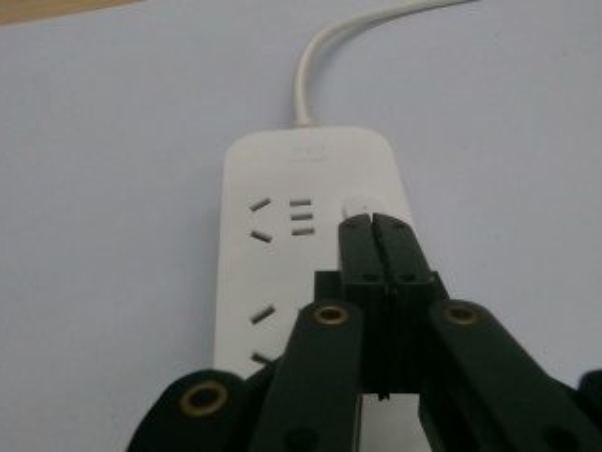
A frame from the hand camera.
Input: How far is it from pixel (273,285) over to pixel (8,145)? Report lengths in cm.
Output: 17.3 cm
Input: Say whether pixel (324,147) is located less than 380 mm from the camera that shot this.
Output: yes
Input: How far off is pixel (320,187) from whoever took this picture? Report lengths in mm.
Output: 151 mm
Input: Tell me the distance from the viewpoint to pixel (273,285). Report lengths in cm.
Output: 12.8 cm
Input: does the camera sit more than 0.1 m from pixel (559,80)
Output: yes
